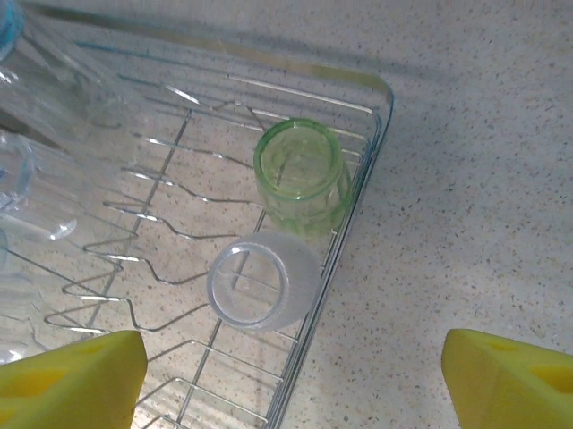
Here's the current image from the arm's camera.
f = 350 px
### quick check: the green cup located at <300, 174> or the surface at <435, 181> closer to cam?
the green cup located at <300, 174>

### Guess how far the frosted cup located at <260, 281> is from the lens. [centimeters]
30.7 centimeters

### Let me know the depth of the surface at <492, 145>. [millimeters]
301 millimeters

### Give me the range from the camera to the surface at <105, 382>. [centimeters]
7.5 centimeters

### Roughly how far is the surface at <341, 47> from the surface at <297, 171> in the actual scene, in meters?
0.208 meters

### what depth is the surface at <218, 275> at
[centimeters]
20.5 centimeters

